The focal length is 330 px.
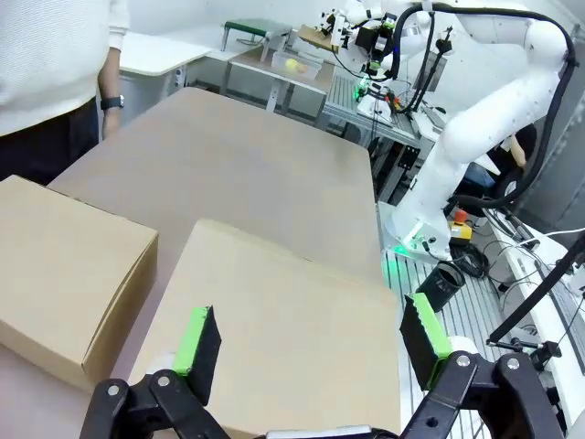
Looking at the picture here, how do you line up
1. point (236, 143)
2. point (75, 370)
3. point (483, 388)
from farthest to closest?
1. point (236, 143)
2. point (75, 370)
3. point (483, 388)

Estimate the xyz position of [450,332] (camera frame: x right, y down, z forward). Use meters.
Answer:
(0.325, 0.222, 0.606)

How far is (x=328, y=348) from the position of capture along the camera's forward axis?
0.34 meters

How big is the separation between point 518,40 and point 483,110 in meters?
0.18

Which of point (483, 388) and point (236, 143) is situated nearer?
point (483, 388)

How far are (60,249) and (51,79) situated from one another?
0.39m

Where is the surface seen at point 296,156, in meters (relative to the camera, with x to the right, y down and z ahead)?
(0.010, -0.156, 0.758)

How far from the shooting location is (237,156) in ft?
2.31

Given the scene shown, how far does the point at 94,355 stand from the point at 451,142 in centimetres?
72.5

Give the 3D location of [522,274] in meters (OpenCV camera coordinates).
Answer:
(0.600, 0.132, 0.713)

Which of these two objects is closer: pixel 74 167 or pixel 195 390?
pixel 195 390

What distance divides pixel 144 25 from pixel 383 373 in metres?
3.07

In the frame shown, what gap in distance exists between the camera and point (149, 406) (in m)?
0.08

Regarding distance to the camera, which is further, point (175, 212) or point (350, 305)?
point (175, 212)

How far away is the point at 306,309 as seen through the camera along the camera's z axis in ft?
1.24

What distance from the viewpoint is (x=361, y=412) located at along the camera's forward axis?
29.2cm

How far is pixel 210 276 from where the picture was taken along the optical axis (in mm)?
376

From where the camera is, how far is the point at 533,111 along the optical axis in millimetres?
525

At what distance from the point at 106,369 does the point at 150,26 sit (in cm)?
301.1

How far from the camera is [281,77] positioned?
5.603ft

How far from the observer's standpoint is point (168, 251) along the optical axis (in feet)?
1.49

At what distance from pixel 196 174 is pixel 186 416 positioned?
590 millimetres

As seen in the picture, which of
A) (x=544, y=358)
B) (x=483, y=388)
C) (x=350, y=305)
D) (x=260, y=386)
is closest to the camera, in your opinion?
(x=483, y=388)
